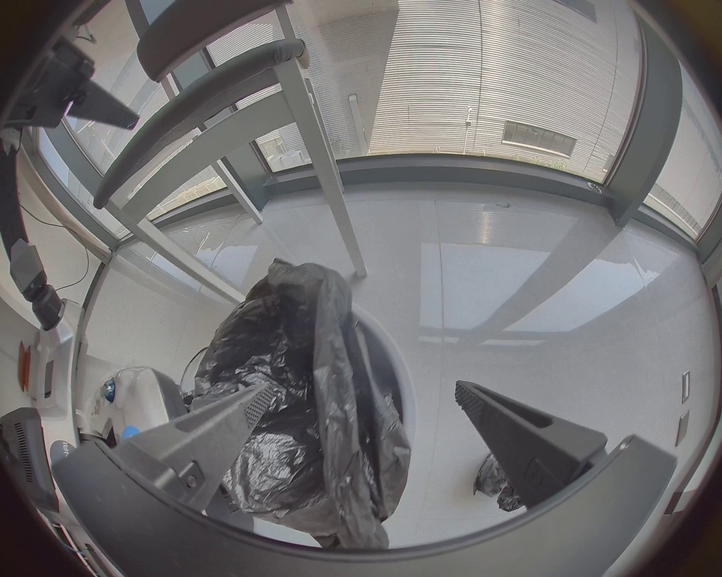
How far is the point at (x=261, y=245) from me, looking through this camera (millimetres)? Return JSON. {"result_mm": 616}
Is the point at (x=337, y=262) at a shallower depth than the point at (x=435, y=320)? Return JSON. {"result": false}
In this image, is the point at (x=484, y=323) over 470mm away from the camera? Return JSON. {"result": false}
